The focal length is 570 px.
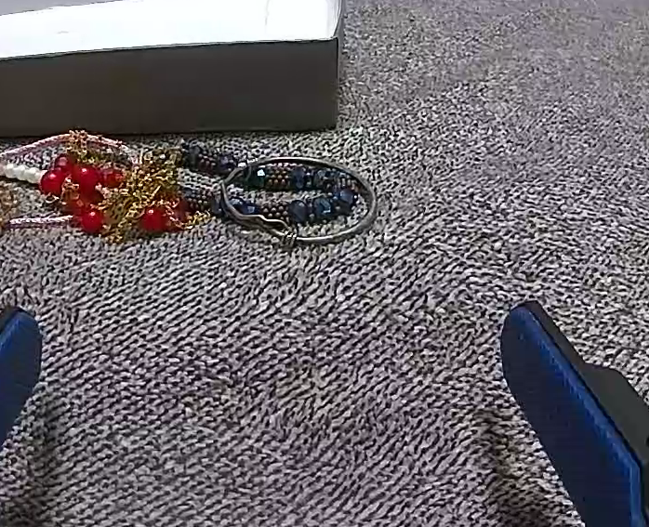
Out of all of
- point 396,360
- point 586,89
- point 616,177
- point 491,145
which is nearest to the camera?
point 396,360

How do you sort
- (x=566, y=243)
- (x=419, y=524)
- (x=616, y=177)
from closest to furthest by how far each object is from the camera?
(x=419, y=524), (x=566, y=243), (x=616, y=177)

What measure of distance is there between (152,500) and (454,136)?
16.1 centimetres

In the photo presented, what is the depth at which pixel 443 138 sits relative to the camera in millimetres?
205

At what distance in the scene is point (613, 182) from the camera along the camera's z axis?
18.1 cm

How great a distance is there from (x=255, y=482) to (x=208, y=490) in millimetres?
10

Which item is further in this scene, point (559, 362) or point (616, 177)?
point (616, 177)

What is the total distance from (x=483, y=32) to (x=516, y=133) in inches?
4.14

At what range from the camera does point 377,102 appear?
0.228 meters

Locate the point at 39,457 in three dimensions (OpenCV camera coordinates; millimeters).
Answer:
(-65, 49, 118)

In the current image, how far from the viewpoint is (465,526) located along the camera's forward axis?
0.375 ft

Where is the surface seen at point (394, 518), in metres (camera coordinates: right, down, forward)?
(0.016, 0.056, 0.116)

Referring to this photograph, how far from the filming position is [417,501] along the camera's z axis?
0.119 m

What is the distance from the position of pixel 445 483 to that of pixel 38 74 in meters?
0.193

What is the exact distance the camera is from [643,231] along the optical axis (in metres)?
0.165

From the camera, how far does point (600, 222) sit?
167 millimetres

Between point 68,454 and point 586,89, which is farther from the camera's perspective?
point 586,89

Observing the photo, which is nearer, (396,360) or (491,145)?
(396,360)

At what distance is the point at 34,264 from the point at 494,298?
0.128 m

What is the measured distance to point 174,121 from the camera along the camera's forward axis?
206mm

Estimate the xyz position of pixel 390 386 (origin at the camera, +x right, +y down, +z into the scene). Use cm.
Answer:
(1.6, 3.0, 13.5)

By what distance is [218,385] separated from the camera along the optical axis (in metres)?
0.132

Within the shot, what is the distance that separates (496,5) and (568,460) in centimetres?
31.0
